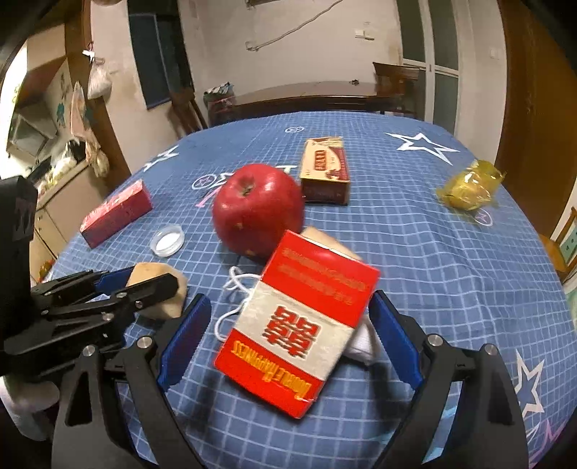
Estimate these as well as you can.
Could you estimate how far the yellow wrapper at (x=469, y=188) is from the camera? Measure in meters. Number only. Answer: 0.180
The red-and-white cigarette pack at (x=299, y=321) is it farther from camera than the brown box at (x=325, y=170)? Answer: no
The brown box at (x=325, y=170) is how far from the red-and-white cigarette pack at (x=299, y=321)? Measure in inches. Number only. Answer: 6.6
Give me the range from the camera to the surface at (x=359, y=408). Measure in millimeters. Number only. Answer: 93
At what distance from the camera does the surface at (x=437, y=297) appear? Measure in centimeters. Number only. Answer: 13.4
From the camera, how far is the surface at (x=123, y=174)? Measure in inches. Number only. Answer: 41.8
